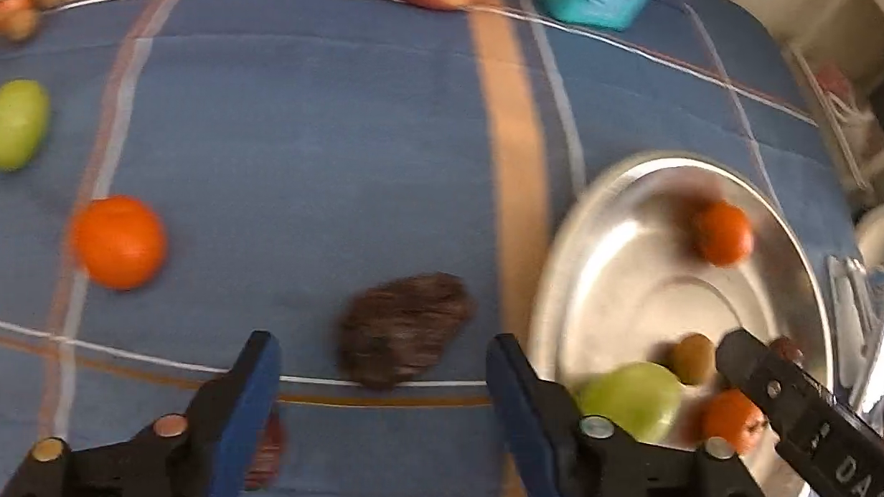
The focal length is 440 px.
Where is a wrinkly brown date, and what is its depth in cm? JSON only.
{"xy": [397, 328], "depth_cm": 14.6}
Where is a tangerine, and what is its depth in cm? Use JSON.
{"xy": [118, 234], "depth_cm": 14.8}
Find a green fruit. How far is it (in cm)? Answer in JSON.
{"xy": [13, 121], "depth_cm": 16.3}
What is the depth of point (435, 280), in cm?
16.7
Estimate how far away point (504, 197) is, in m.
0.20
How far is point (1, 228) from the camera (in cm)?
16.7
